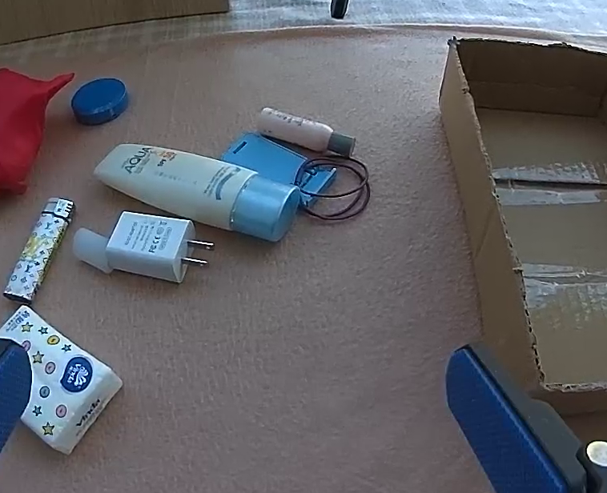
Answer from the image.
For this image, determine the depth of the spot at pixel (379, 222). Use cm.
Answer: Close to 30.9 cm.
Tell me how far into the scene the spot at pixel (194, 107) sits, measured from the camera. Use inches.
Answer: Its depth is about 14.6 in.
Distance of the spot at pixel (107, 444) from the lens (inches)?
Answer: About 9.1 in from the camera.
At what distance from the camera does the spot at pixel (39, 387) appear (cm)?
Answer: Estimated at 21.8 cm.
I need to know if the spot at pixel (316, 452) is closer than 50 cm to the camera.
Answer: Yes.
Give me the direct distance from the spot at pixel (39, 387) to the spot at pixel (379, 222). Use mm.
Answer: About 219 mm, straight-line.
